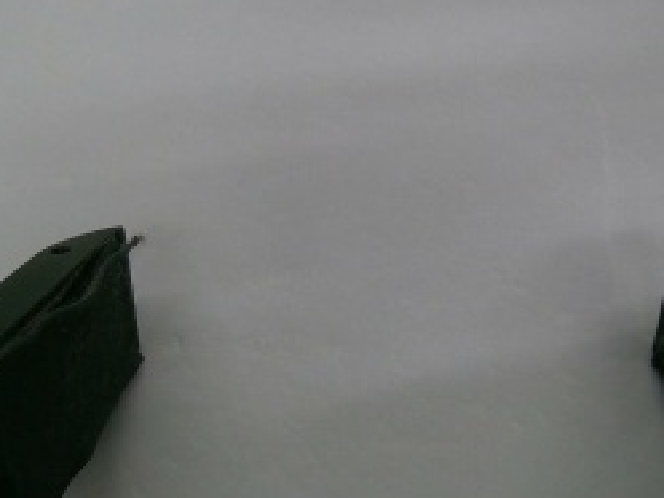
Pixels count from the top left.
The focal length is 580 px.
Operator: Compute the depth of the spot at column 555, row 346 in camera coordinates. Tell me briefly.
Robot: 9.7 centimetres, roughly.
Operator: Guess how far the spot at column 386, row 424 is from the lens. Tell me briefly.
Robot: The spot at column 386, row 424 sits about 9.2 centimetres away.
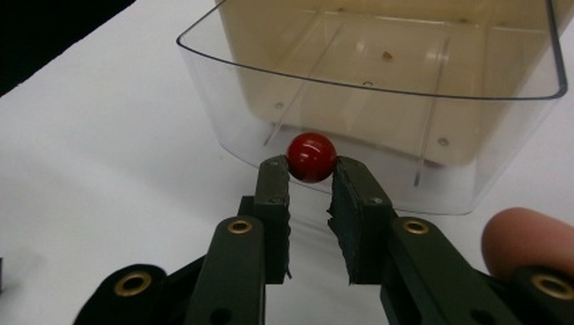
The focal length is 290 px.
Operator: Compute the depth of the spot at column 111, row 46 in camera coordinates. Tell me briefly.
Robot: 29.1 centimetres, roughly.
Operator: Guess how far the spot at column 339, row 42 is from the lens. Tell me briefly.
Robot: The spot at column 339, row 42 sits about 24.4 centimetres away.
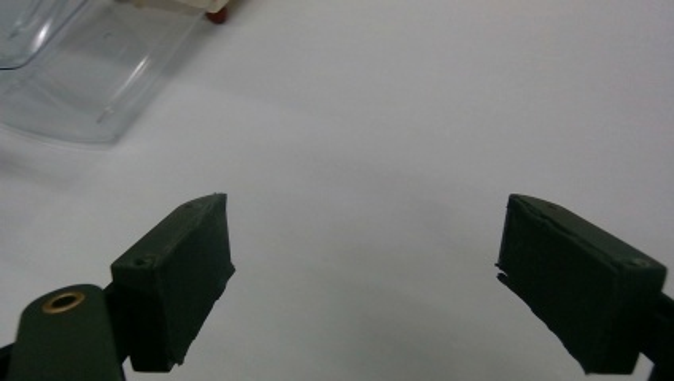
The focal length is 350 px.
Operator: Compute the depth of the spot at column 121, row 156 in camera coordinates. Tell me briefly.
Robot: 19.6 centimetres, roughly.
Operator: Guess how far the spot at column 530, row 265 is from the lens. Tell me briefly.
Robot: The spot at column 530, row 265 sits about 8.3 centimetres away.
